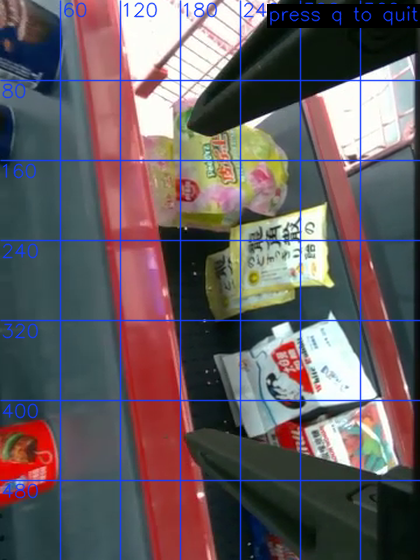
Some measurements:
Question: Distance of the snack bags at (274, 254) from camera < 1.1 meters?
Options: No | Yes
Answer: Yes

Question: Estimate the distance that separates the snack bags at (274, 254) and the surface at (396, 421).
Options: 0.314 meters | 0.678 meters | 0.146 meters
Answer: 0.314 meters

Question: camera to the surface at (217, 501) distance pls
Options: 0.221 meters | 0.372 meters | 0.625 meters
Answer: 0.625 meters

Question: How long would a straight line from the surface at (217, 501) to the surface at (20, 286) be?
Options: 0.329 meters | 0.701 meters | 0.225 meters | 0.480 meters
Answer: 0.480 meters

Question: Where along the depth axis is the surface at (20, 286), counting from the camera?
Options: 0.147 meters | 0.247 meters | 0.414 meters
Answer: 0.414 meters

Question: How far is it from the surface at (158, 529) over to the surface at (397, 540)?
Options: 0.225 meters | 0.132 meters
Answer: 0.225 meters

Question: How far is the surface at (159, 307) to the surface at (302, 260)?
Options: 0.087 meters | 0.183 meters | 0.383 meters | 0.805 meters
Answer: 0.383 meters

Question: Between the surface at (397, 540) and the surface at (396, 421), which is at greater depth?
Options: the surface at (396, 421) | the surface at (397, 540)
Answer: the surface at (396, 421)

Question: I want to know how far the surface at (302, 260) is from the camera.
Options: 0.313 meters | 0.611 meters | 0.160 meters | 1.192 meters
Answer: 0.611 meters

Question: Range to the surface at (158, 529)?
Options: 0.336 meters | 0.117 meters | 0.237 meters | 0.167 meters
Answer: 0.237 meters

